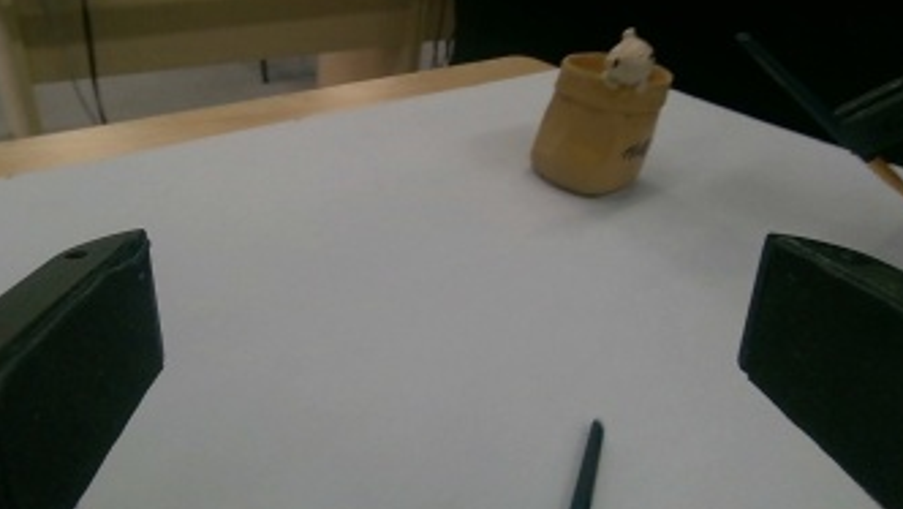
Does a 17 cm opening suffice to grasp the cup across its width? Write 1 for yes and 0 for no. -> 1
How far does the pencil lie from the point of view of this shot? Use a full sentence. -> The pencil has a depth from the camera of 19.9 cm.
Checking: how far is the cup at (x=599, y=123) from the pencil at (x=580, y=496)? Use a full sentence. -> The estimated distance from the pencil to the cup is 24.8 cm.
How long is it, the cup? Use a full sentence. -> Taking its longest dimension, the cup measures about 10.4 cm.
